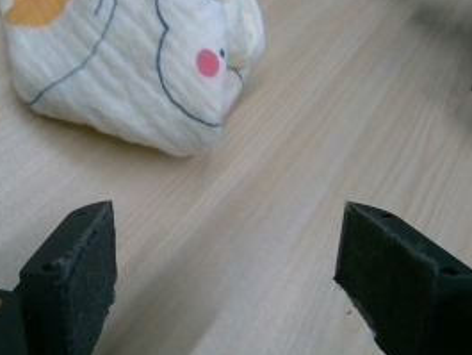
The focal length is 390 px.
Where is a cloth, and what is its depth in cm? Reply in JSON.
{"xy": [132, 59], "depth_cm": 12.1}
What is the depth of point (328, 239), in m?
0.165
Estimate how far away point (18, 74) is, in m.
0.131
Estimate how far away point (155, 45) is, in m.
0.120
